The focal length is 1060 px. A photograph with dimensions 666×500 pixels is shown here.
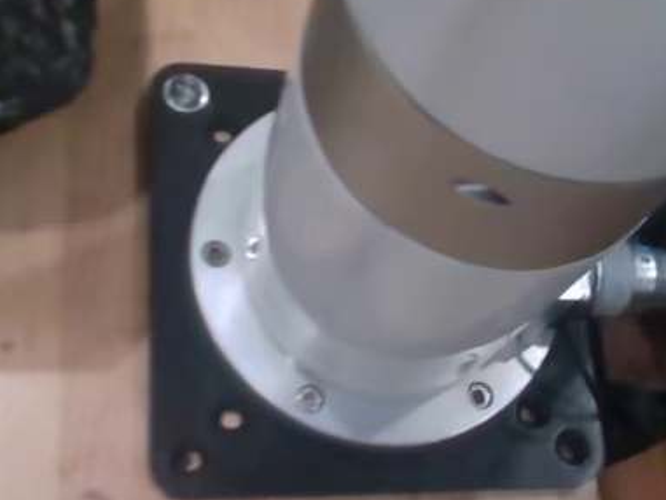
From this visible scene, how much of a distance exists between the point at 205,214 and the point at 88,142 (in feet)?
0.168

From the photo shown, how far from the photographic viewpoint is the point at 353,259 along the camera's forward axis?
23.0 centimetres

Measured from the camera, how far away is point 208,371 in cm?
32.9

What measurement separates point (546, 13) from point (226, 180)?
20.8 cm

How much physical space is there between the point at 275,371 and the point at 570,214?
147 millimetres

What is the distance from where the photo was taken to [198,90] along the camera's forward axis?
36.6cm

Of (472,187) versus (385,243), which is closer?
(472,187)

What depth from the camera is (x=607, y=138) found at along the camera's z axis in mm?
163

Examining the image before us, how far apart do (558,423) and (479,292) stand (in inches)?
5.91

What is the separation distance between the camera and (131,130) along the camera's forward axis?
1.192ft

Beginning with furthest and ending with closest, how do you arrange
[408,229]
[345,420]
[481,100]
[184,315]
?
[184,315] > [345,420] > [408,229] > [481,100]

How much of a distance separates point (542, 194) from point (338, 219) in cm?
5.7

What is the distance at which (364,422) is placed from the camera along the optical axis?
0.306m

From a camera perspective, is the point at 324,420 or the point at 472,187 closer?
the point at 472,187

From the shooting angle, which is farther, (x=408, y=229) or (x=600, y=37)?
(x=408, y=229)

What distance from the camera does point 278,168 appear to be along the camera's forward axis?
0.250 m

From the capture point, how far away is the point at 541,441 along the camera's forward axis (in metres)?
0.346

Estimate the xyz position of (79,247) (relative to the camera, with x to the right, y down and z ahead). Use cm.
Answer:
(-8.0, -0.1, 34.5)

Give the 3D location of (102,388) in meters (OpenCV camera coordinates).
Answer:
(-0.070, 0.042, 0.328)

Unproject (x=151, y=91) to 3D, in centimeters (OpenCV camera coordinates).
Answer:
(-6.0, -5.2, 36.2)

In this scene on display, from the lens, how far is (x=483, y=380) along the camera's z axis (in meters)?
0.268

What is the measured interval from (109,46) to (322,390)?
14.8 centimetres

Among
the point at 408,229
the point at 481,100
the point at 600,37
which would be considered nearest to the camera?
the point at 600,37
